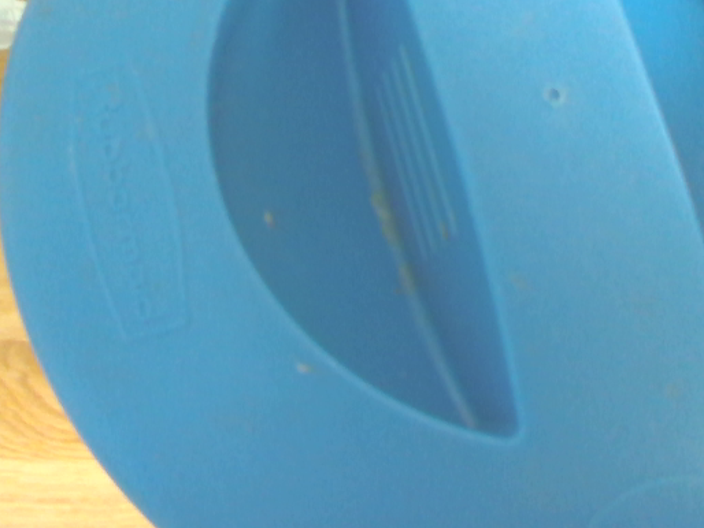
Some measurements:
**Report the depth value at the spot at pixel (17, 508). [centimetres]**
34.5

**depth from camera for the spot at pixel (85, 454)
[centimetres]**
35.6

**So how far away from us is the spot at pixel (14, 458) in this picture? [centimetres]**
34.9

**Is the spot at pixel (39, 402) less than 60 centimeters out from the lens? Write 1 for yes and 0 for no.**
1

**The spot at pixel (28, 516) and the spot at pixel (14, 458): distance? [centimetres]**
2.4

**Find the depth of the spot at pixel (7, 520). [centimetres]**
34.4

